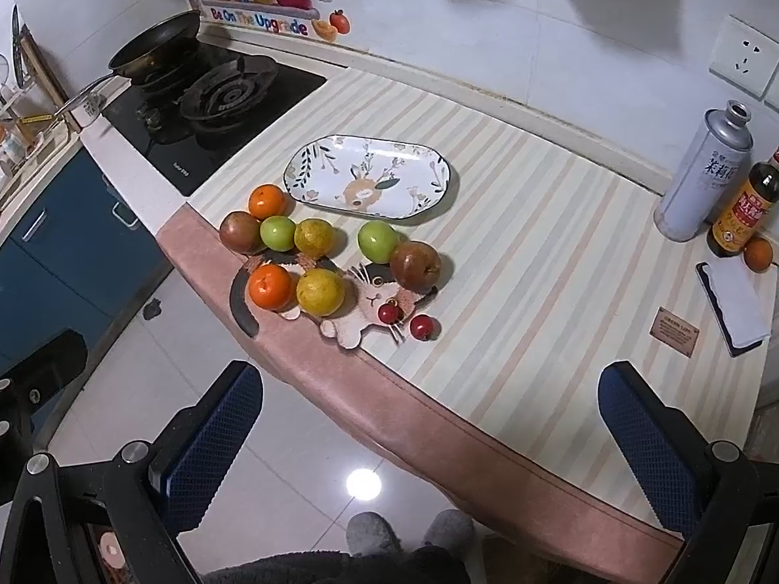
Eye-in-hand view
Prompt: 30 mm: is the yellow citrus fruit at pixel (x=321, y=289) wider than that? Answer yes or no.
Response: Yes.

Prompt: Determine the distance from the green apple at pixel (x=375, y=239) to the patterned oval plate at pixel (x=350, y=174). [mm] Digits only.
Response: 177

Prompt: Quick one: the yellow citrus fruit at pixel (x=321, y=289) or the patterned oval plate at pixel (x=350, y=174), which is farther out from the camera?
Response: patterned oval plate

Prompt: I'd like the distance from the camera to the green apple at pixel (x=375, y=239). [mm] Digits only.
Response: 539

